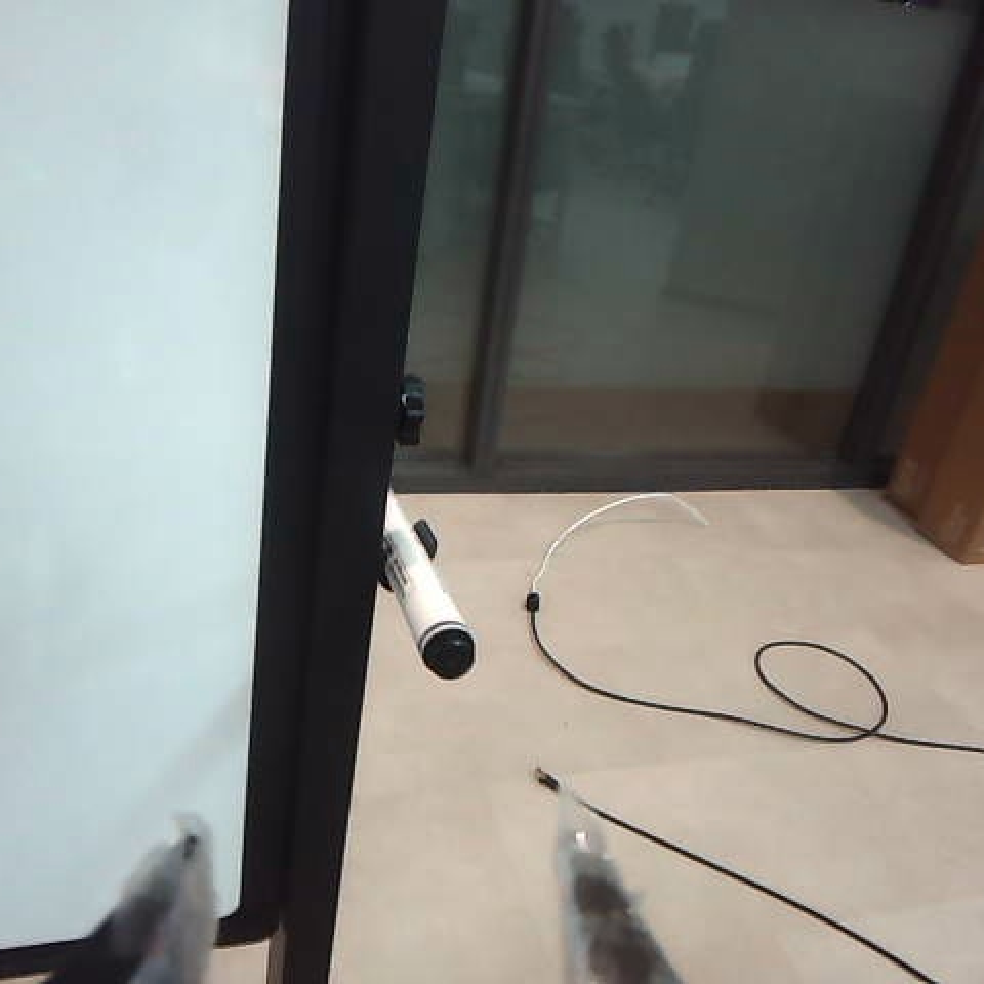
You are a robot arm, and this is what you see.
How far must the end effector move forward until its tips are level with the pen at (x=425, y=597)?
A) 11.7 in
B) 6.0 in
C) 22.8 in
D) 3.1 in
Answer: B
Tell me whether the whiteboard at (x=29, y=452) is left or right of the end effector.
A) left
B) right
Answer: A
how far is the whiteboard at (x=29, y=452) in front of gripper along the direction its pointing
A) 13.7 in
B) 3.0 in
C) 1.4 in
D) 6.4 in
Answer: D
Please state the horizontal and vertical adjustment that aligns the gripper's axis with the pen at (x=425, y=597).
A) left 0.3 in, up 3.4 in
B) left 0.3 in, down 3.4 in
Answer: B
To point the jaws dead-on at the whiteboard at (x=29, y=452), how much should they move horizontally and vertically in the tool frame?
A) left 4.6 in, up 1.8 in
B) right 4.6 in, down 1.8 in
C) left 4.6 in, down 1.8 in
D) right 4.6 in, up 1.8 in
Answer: C
